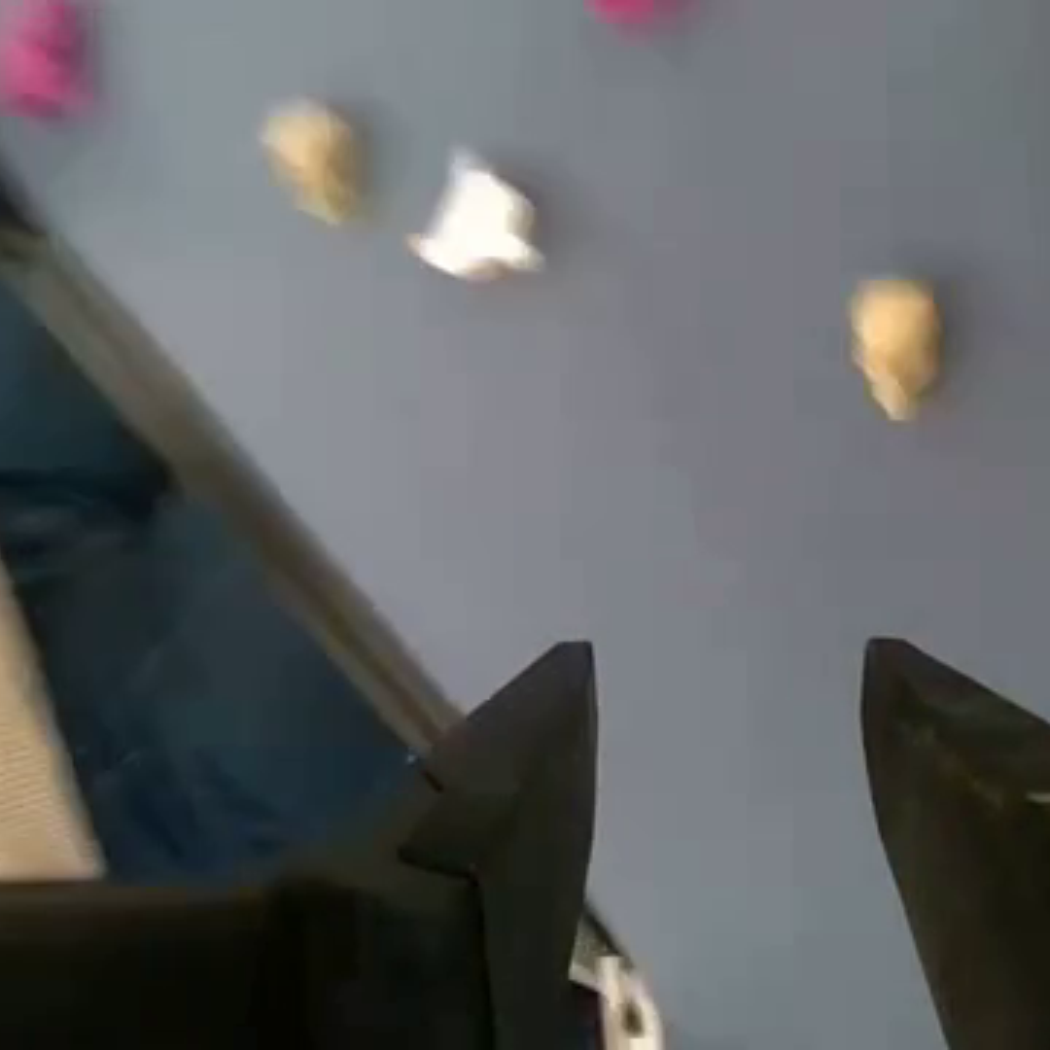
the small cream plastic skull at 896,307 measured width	1.6 centimeters
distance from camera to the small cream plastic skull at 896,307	17.3 centimeters
